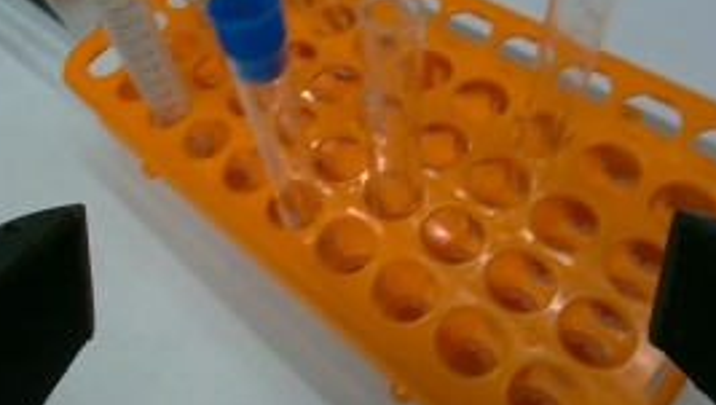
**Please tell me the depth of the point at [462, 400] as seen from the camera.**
0.151 meters

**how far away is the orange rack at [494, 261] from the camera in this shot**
0.168 meters

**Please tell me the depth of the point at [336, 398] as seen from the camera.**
0.203 meters

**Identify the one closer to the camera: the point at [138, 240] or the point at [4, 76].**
The point at [138, 240]

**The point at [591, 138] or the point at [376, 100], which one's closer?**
The point at [376, 100]

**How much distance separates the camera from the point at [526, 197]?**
0.176 meters

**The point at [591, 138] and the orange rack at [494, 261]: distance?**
0.050 meters

